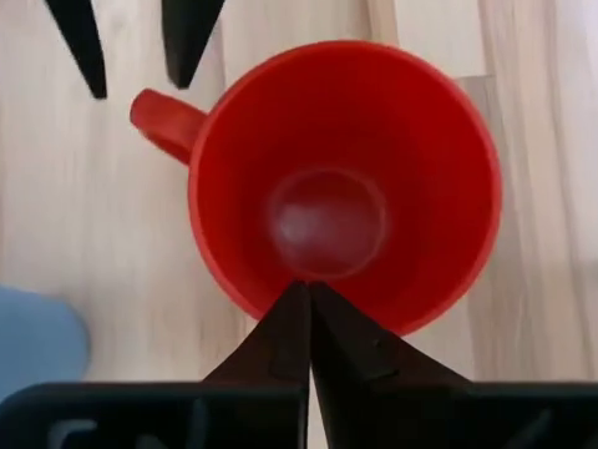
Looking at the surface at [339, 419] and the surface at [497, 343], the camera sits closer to the surface at [339, 419].
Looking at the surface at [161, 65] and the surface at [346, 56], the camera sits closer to the surface at [346, 56].
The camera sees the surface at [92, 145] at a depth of 21 cm.
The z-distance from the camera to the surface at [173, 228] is 20 cm.
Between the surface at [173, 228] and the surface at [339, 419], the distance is 15 cm.
